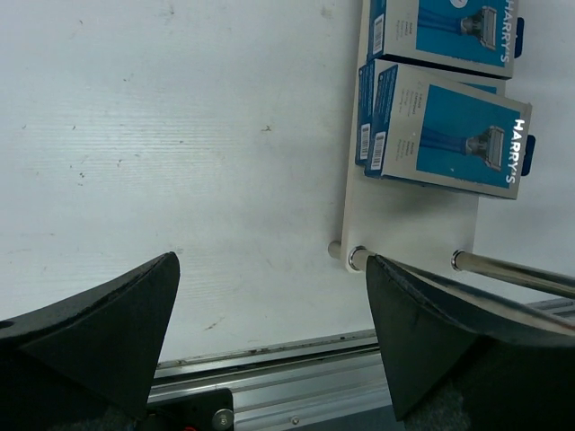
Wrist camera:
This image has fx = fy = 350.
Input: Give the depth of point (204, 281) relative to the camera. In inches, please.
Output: 17.4 inches.
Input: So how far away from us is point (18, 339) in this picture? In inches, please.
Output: 2.4 inches.
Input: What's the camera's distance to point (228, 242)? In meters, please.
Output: 0.447 meters.
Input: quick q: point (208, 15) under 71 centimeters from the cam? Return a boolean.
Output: True
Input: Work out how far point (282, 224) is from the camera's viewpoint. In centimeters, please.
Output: 46.8 centimeters.
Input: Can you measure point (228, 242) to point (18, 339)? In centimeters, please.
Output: 38.7 centimeters.
